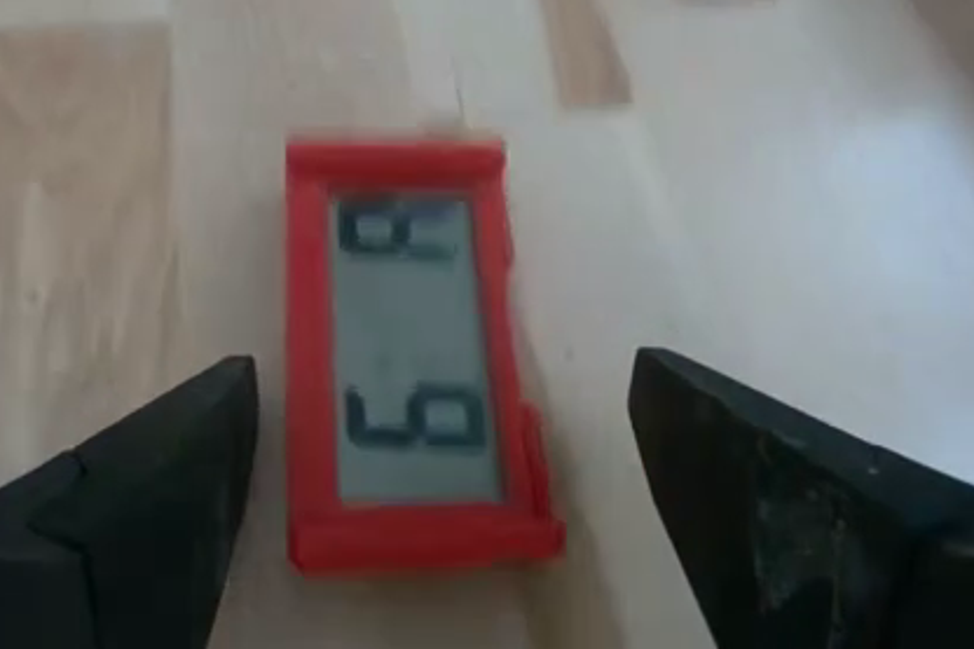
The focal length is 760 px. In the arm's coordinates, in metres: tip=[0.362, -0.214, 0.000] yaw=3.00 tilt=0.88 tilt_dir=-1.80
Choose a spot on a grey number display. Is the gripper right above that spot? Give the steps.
Grey number display: at (415, 385)
Going straight down, the gripper lands at: (454, 388)
Offset right in the image ≈ -0.006 m
Offset up in the image ≈ -0.001 m
Image right, in the arm's axes = (cos(yaw), sin(yaw)) = (cos(3.00), sin(3.00)) = (-0.990, 0.141)
Image up, in the arm's axes = (-sin(yaw), cos(yaw)) = (-0.141, -0.990)
Move = offset right · image right + offset up · image up = -0.006 · (-0.990, 0.141) + (-0.001) · (-0.141, -0.990) = (0.006, 0.000) m
Goal = tip + move = (0.362, -0.214) + (0.006, 0.000) = (0.368, -0.214) m
Distance to move = √(0.006² + 0.000²) = 0.006 m
Lined up (within 0.02 m)? 0.006 < 0.02, so yes
